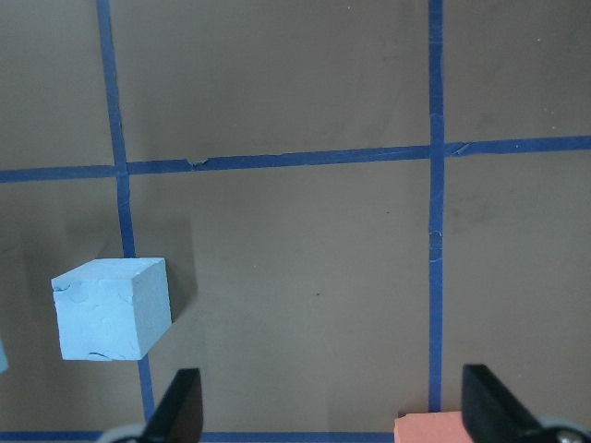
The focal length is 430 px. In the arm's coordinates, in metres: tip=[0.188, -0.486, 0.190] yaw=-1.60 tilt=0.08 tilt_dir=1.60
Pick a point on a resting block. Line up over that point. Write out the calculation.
Resting block: at (111, 309)
Spot straight below the gripper: (331, 267)
Error right in the image ~ -0.154 m
Error up in the image ~ -0.016 m
Image right, in the arm's axes = (cos(yaw), sin(yaw)) = (cos(-1.60), sin(-1.60)) = (-0.029, -1.000)
Image up, in the arm's axes = (-sin(yaw), cos(yaw)) = (1.000, -0.029)
Move = error right * image right + error up * image up = -0.154 * (-0.029, -1.000) + (-0.016) * (1.000, -0.029) = (-0.012, 0.154) m
New position = tip + move = (0.188, -0.486) + (-0.012, 0.154) = (0.176, -0.332) m
Distance to move = sqrt((-0.012)**2 + 0.154**2) = 0.154 m
Already lined up (within 0.02 m)? 0.154 >= 0.02, so no
